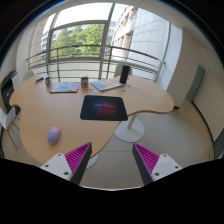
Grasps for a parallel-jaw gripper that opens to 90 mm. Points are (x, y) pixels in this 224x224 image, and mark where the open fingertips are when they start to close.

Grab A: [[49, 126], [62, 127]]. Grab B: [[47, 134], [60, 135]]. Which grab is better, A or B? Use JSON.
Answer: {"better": "B", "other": "slips"}

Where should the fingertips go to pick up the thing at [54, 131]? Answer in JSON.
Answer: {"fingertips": [[47, 139], [59, 140]]}

